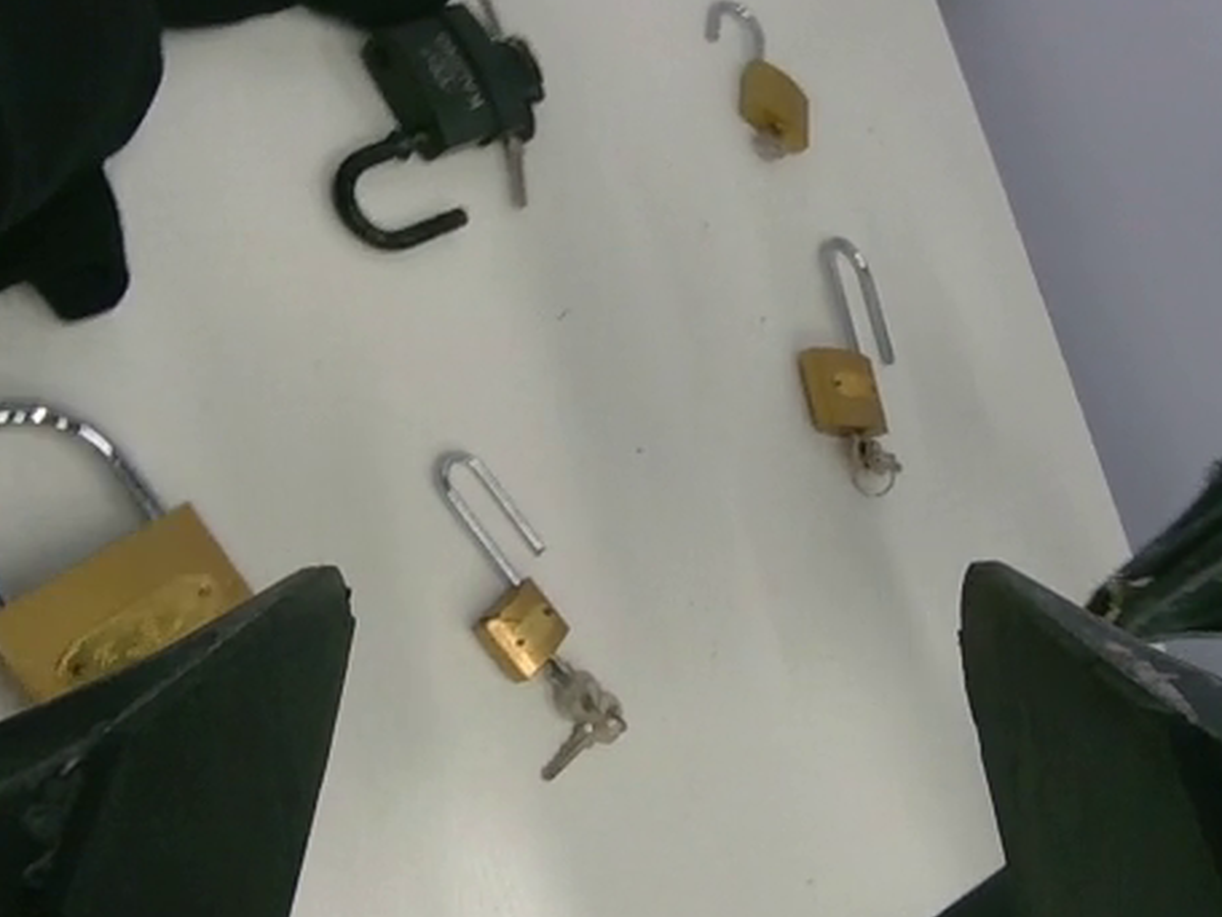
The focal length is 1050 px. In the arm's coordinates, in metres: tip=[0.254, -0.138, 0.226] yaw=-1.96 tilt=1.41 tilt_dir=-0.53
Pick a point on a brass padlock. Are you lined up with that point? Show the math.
Brass padlock: pixel (159, 580)
Going straight down, the gripper lands at: (170, 781)
Error right in the image: about -0.019 m
Error up in the image: about 0.049 m
Image right, in the arm's axes = (cos(yaw), sin(yaw)) = (cos(-1.96), sin(-1.96)) = (-0.379, -0.925)
Image up, in the arm's axes = (-sin(yaw), cos(yaw)) = (0.925, -0.379)
Move = error right * image right + error up * image up = -0.019 * (-0.379, -0.925) + 0.049 * (0.925, -0.379) = (0.053, -0.001) m
Target = tip + move = (0.254, -0.138) + (0.053, -0.001) = (0.307, -0.139) m
Distance to move = sqrt(0.053^2 + (-0.001)^2) = 0.053 m
Lined up (within 0.02 m)? 0.053 >= 0.02, so no
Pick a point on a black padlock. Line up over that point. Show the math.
Black padlock: pixel (464, 84)
Going straight down, the gripper lands at: (170, 781)
Error right in the image: about 0.049 m
Error up in the image: about 0.274 m
Image right, in the arm's axes = (cos(yaw), sin(yaw)) = (cos(-1.96), sin(-1.96)) = (-0.379, -0.925)
Image up, in the arm's axes = (-sin(yaw), cos(yaw)) = (0.925, -0.379)
Move = error right * image right + error up * image up = 0.049 * (-0.379, -0.925) + 0.274 * (0.925, -0.379) = (0.235, -0.149) m
Target = tip + move = (0.254, -0.138) + (0.235, -0.149) = (0.489, -0.287) m
Distance to move = sqrt(0.235^2 + (-0.149)^2) = 0.278 m
Lined up before moving (within 0.02 m)? 0.278 >= 0.02, so no
